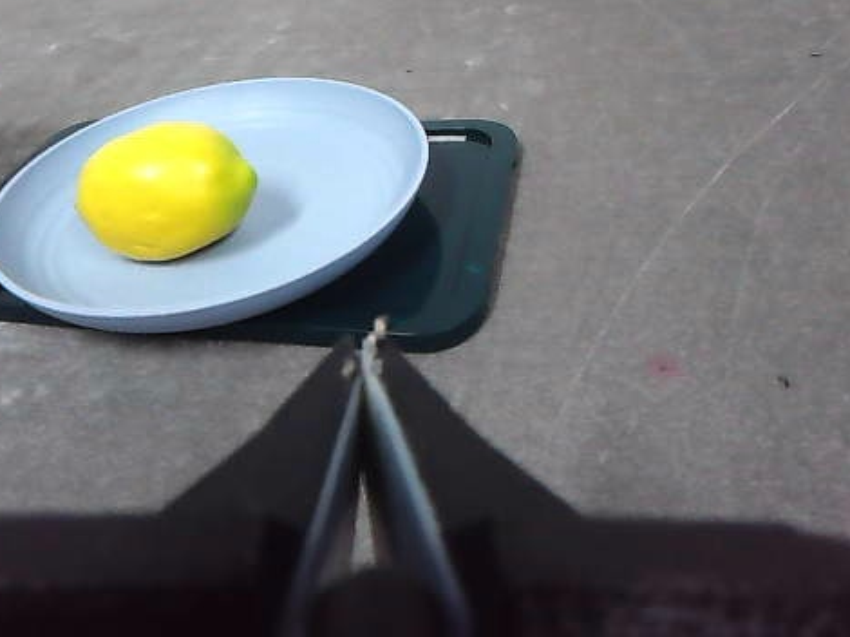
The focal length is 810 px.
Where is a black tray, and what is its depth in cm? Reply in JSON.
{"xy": [427, 279], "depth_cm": 33.1}
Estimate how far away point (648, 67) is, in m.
0.46
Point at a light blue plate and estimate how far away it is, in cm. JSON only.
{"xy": [339, 156], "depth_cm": 40.6}
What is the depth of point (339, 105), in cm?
42.7
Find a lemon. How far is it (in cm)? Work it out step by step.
Position in the image: (165, 189)
Edge pixels: (90, 227), (239, 153)
Span in the image = √((239 - 90)² + (227 - 153)²) = 166 px
Physical span ≈ 7.0 cm
Distance = focal length × physical span / span in the image = 810 × 7.0 / 166 = 34.2 cm
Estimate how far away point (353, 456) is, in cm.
10.8
